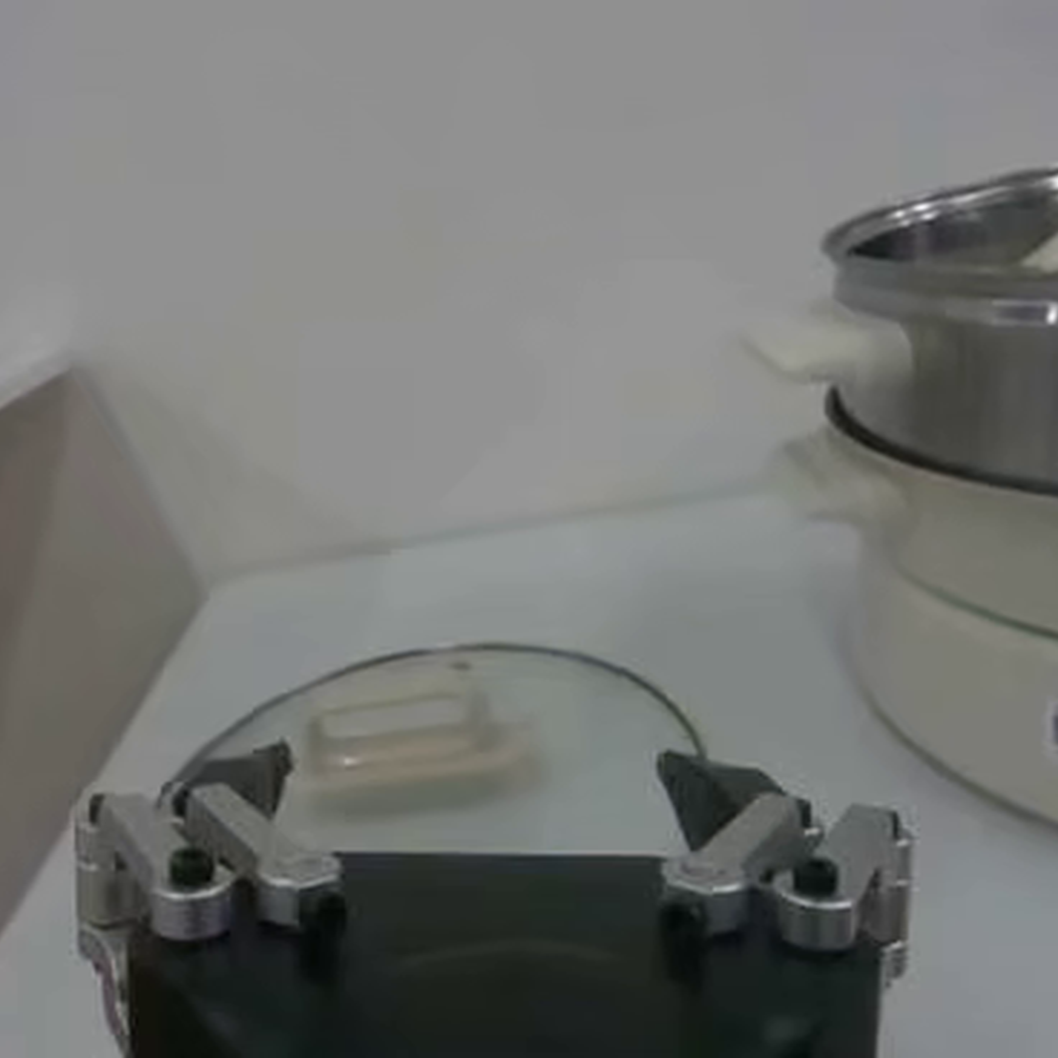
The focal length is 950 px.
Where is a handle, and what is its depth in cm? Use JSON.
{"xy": [829, 346], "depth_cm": 35.2}
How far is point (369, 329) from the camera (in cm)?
70.5
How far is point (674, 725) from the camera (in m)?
0.48
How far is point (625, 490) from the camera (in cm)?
73.8
